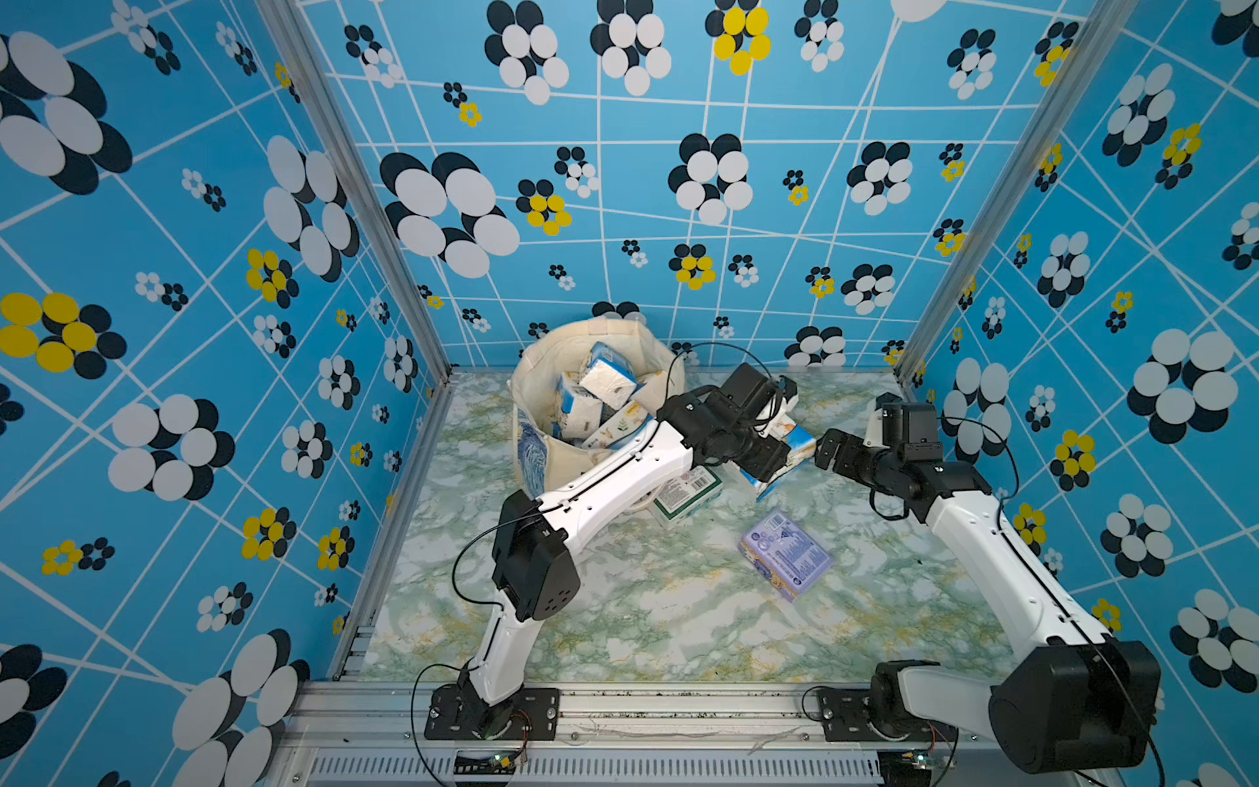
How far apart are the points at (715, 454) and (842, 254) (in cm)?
65.9
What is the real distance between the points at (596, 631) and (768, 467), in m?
0.418
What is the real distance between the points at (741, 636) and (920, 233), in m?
0.865
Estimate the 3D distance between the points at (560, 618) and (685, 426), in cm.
48.7
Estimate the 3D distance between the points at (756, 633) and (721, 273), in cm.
72.9
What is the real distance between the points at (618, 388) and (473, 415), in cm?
45.4
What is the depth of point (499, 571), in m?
0.543
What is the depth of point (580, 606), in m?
0.863
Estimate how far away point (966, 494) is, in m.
0.547
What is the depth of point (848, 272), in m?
1.060
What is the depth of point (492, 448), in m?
1.081
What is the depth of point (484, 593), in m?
0.877
